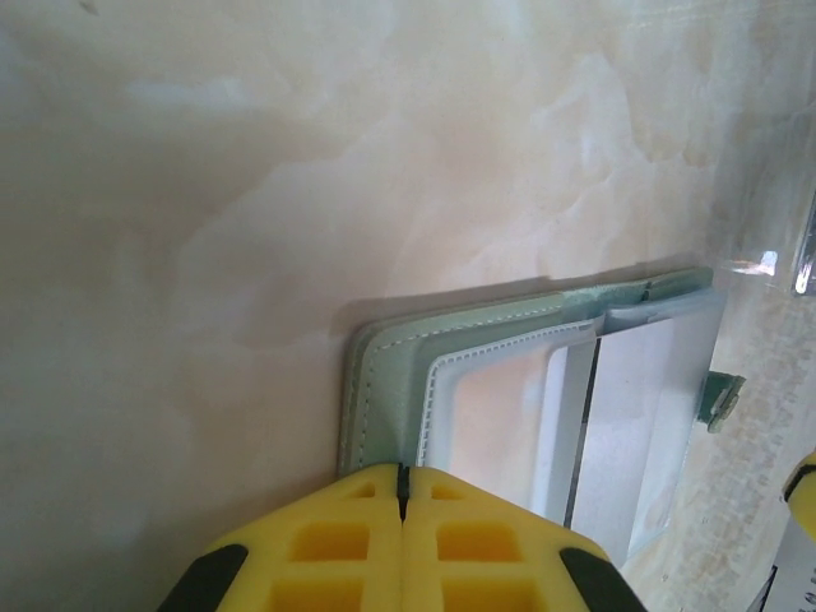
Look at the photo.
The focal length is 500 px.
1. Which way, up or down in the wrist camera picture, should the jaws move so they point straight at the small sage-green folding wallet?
Up.
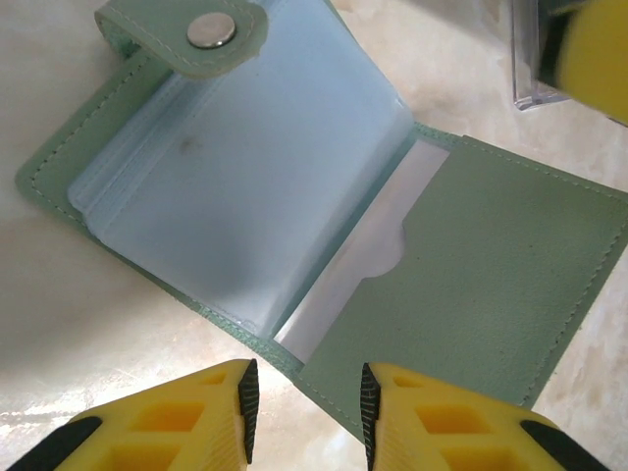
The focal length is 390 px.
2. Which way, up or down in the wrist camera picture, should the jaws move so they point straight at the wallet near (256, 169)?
Up.
